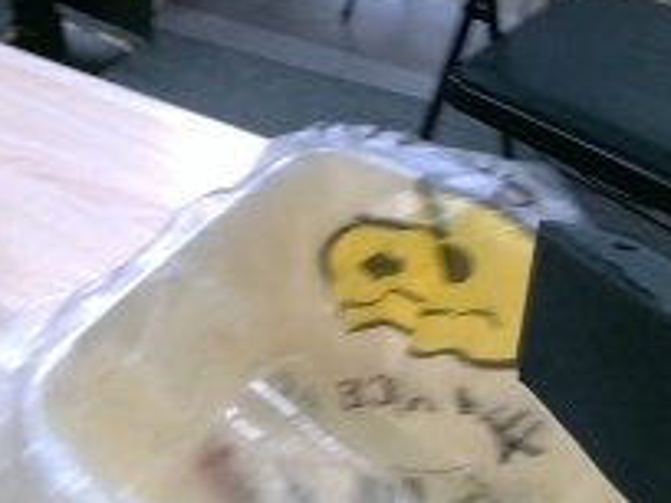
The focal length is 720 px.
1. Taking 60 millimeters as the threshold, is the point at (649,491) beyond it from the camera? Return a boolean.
True
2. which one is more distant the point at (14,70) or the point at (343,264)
Probably the point at (14,70).
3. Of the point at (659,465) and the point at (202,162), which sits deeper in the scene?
The point at (202,162) lies farther out.
